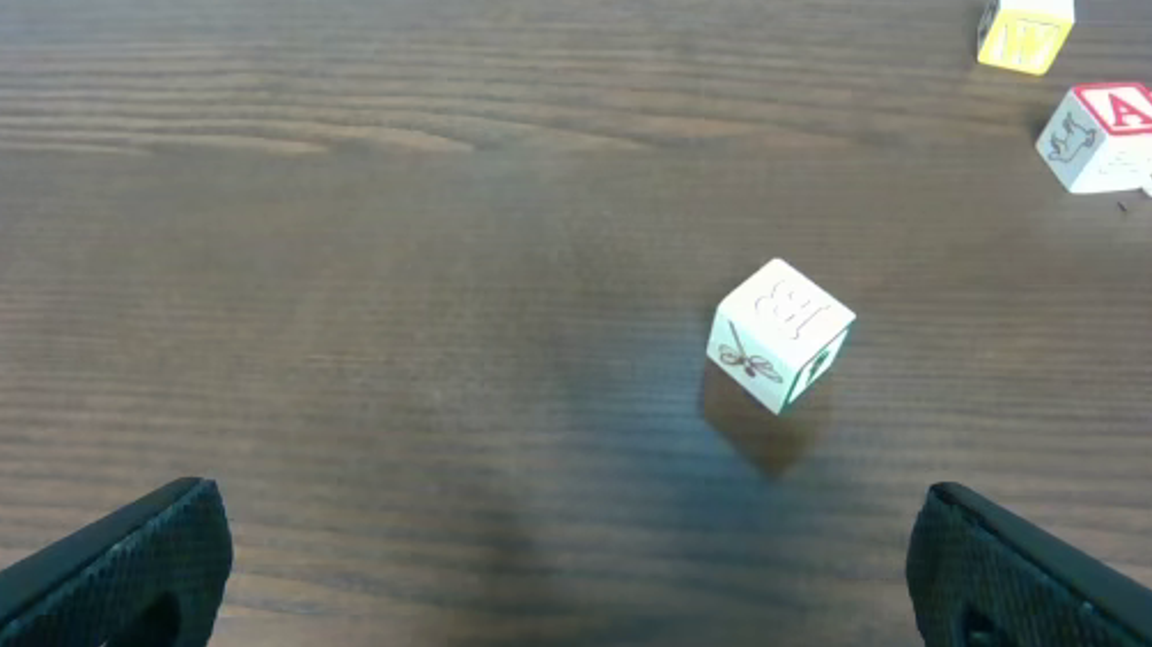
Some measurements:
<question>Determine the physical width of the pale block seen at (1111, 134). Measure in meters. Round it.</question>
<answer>That'd be about 0.04m.</answer>
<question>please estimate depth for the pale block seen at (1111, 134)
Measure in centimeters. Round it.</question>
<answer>Approximately 27cm.</answer>
